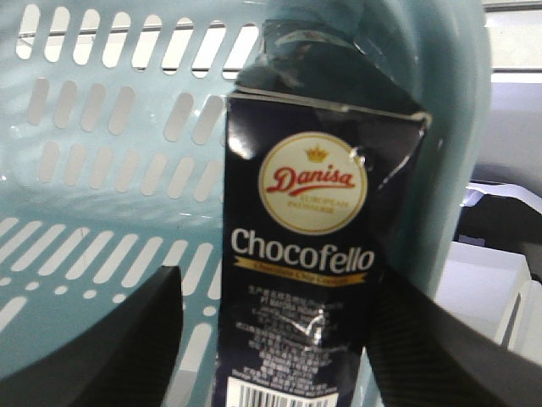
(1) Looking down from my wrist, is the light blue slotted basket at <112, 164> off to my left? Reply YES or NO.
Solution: YES
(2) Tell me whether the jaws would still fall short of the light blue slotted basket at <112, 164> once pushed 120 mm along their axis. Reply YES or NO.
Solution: YES
